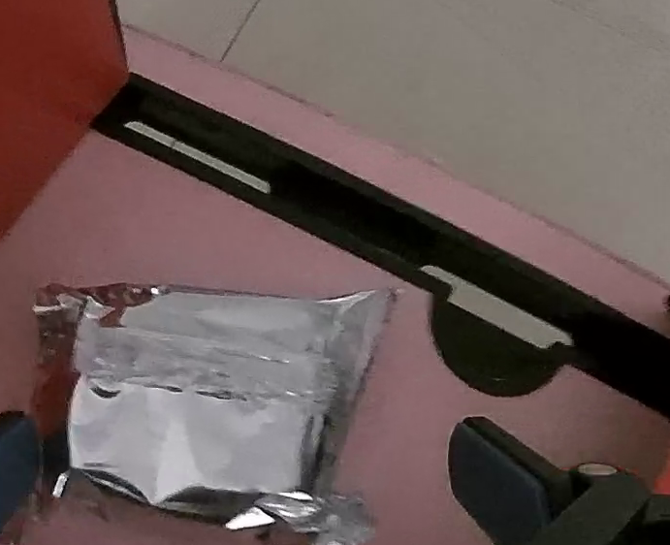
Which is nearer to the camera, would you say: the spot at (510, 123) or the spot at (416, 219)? the spot at (416, 219)
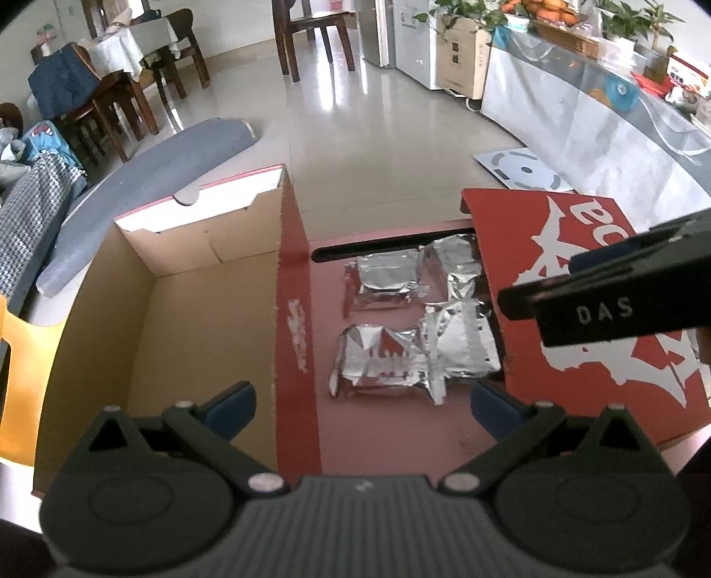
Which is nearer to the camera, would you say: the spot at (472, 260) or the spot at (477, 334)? the spot at (477, 334)
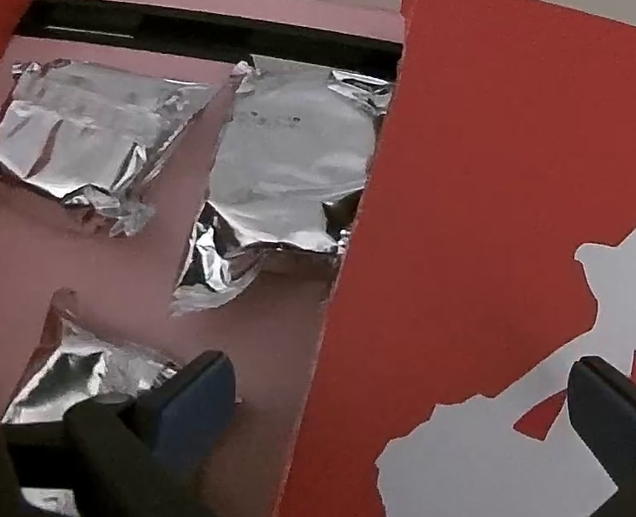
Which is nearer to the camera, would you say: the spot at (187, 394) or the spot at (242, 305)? the spot at (187, 394)
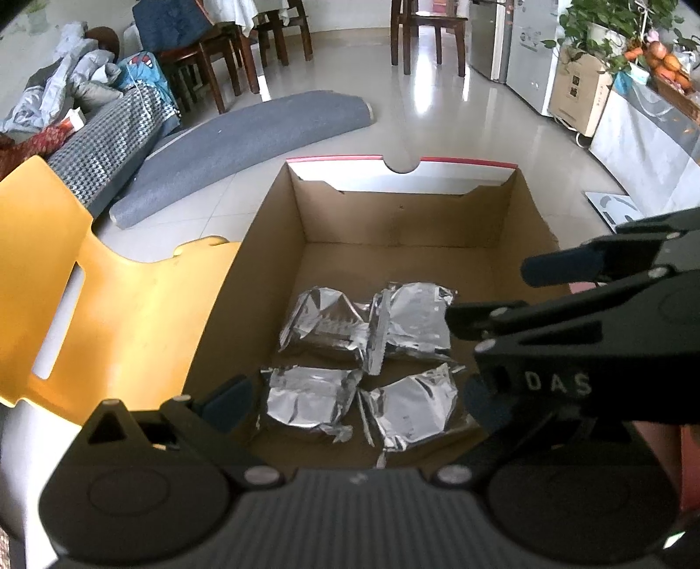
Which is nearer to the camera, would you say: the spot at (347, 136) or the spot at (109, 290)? the spot at (109, 290)
